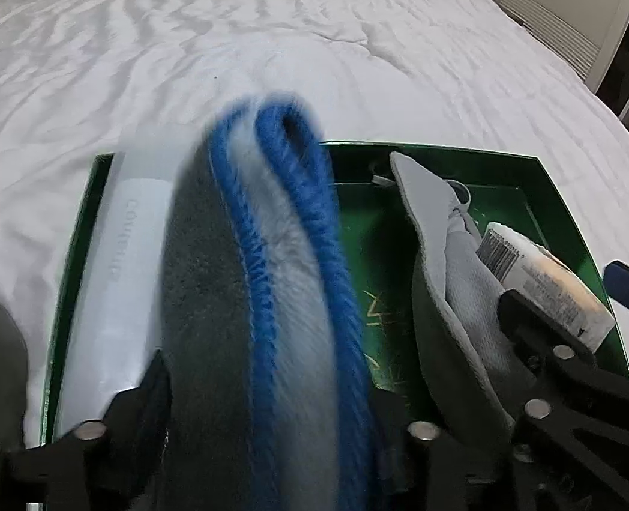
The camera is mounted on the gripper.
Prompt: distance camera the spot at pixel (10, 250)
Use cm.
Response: Looks like 16.0 centimetres.

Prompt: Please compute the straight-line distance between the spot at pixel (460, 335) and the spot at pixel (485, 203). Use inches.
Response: They're about 5.5 inches apart.

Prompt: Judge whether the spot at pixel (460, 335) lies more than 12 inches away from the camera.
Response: Nope.

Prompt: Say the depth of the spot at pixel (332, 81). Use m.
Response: About 0.292 metres.

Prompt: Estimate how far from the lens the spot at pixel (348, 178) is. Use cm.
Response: The depth is 22.7 centimetres.

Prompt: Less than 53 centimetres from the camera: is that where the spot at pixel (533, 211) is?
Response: Yep.

